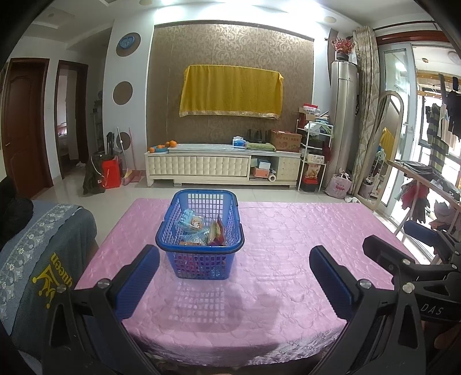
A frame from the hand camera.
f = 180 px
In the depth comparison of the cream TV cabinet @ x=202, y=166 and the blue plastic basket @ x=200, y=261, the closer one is the blue plastic basket.
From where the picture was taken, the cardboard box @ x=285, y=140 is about 6 feet away.
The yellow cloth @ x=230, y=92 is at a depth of 6 feet.
